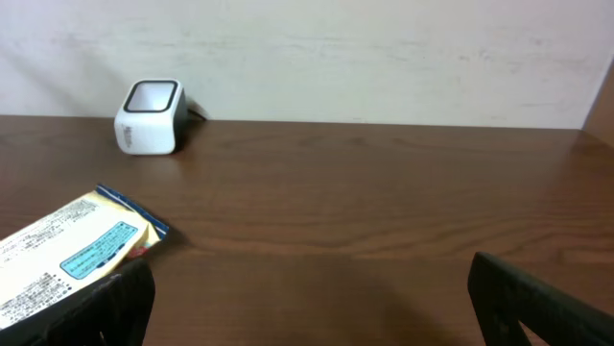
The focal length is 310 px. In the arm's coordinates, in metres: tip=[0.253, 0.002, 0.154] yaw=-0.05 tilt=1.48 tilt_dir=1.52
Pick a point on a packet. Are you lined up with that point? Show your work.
Packet: pixel (67, 250)
Spot straight below the gripper: below the picture
Offset right in the picture ≈ -0.204 m
Offset up in the picture ≈ 0.131 m
Picture right, in the arm's axes = (cos(yaw), sin(yaw)) = (cos(-0.05), sin(-0.05)) = (0.999, -0.050)
Picture up, in the arm's axes = (-sin(yaw), cos(yaw)) = (0.050, 0.999)
Move = offset right × picture right + offset up × picture up = -0.204 × (0.999, -0.050) + 0.131 × (0.050, 0.999) = (-0.197, 0.141) m
Goal = tip + move = (0.253, 0.002) + (-0.197, 0.141) = (0.056, 0.143) m
Distance to move = √((-0.197)² + 0.141²) = 0.242 m
Lined up (within 0.02 m)? 0.242 ≥ 0.02, so no
